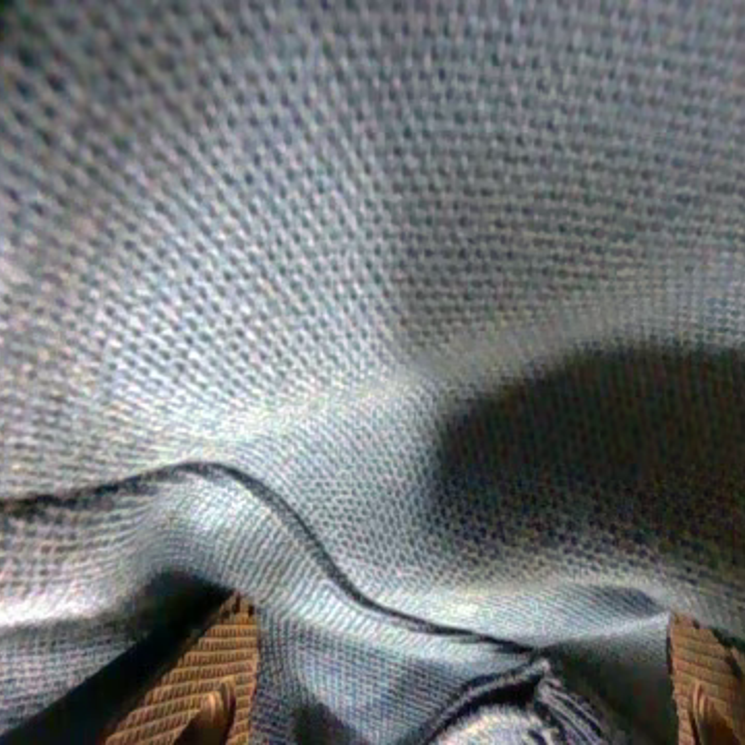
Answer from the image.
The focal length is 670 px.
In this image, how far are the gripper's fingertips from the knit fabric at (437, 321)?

The distance separating the knit fabric at (437, 321) from the fingertips is 48mm.

